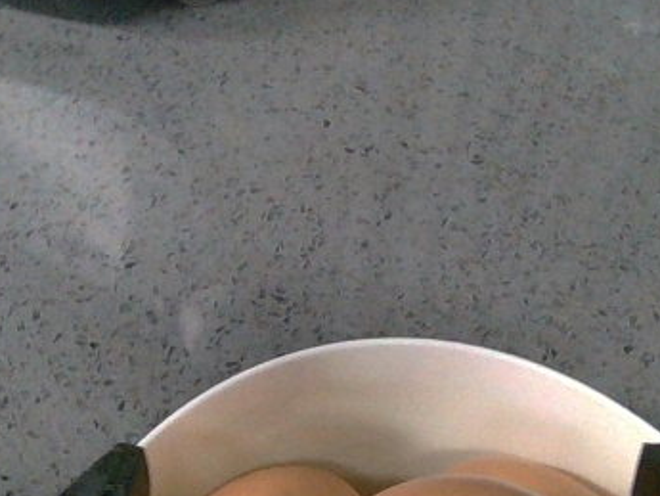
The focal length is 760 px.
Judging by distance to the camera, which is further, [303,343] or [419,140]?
[419,140]

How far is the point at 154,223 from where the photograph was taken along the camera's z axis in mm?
225

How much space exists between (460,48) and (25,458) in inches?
8.16

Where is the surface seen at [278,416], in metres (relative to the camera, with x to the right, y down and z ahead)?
(-0.009, 0.030, 0.136)

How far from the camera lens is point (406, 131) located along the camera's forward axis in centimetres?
25.7

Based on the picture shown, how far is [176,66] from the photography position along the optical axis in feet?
0.908

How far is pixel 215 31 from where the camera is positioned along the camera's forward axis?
293mm

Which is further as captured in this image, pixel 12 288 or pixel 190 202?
pixel 190 202

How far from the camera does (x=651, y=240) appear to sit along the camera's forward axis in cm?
22.6

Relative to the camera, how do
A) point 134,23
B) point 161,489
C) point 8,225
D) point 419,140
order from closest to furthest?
point 161,489, point 8,225, point 419,140, point 134,23

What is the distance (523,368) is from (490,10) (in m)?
0.211

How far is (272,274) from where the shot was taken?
213mm

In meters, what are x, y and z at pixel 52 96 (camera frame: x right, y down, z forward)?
(-0.096, -0.052, 0.264)

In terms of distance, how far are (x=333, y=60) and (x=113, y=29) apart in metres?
0.085

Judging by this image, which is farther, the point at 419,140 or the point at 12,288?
the point at 419,140

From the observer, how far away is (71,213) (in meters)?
0.226

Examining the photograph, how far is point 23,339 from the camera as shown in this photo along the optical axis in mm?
195

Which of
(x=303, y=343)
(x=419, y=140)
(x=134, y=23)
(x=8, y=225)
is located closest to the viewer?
(x=303, y=343)

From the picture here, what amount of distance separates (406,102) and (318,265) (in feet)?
0.266

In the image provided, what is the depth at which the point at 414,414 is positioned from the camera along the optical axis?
0.459 ft

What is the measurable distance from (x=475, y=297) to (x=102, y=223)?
0.110 meters

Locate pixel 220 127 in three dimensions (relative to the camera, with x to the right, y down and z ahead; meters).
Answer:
(-0.036, -0.040, 0.255)

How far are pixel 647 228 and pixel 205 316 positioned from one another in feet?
0.437
